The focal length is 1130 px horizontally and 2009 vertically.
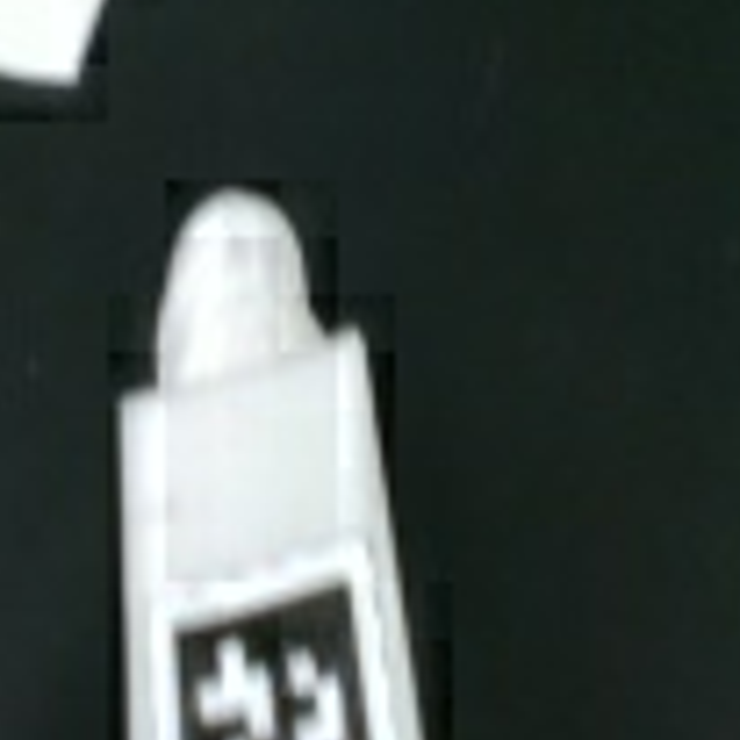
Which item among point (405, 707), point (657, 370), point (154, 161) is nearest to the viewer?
point (405, 707)

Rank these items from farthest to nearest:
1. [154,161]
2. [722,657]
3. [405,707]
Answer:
[154,161] → [722,657] → [405,707]

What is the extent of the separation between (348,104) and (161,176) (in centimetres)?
3.4

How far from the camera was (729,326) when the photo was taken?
0.18 m

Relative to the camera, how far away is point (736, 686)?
0.502ft

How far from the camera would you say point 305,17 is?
0.712 feet

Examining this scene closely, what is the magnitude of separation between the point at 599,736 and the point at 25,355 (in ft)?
0.32

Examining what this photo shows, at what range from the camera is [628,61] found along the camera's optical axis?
0.21m

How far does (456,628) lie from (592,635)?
18 millimetres

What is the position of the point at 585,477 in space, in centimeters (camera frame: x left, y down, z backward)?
(-3.1, 0.9, -16.8)

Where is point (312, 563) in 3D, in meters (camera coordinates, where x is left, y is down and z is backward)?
(0.006, 0.012, -0.125)

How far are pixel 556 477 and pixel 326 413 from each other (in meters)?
0.05

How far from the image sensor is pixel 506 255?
0.19 meters

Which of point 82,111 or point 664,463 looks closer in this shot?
point 664,463

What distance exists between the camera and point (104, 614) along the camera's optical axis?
0.531 feet

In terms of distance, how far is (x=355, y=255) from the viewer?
0.19 m

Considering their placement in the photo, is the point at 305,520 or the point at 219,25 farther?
the point at 219,25

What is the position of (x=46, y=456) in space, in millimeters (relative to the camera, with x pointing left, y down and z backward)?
(51, 8, -175)

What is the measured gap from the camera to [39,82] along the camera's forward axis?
0.21 meters

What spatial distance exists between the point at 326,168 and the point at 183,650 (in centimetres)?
8.7

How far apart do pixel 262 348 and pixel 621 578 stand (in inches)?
2.13

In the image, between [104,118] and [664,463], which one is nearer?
[664,463]

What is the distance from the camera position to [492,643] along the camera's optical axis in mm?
157
